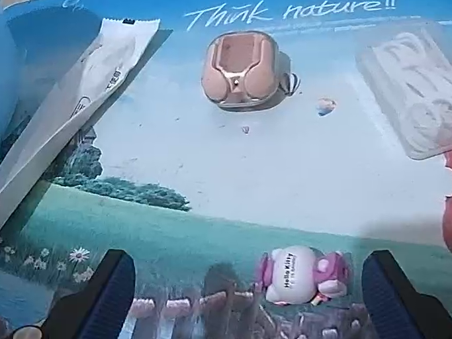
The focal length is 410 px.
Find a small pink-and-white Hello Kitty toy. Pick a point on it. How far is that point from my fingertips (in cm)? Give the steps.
Where the fingertips would meet: at (250, 258), depth ≈ 12.9 cm
Small pink-and-white Hello Kitty toy: at (292, 274), depth ≈ 14.7 cm
Forward = object depth - fingertip depth = 14.7 - 12.9 = 1.8 cm
Right of the fingertips ≈ 1.6 cm
Down from the fingertips ≈ 1.1 cm
Total distance = sqrt(forward^2 + right^2 + down^2) = sqrt(1.8^2 + 1.6^2 + 1.1^2) = 2.6 cm
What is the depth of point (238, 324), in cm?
15.4
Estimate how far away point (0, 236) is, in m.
0.199
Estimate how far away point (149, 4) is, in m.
0.317
